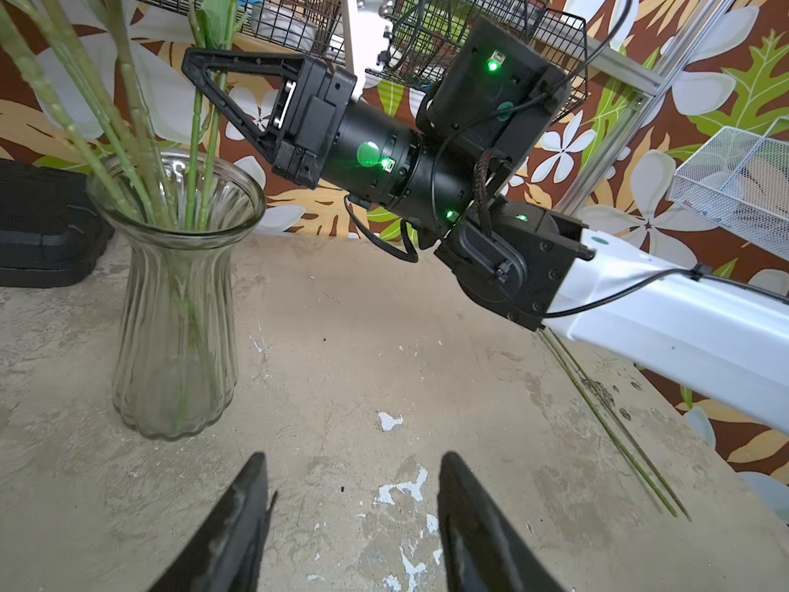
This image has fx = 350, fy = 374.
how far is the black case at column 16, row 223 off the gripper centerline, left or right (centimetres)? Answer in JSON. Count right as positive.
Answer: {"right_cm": -32.7}
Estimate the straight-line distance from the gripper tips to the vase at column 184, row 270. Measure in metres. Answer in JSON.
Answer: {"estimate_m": 0.180}
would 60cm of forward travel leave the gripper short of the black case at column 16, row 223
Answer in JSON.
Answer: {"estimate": false}
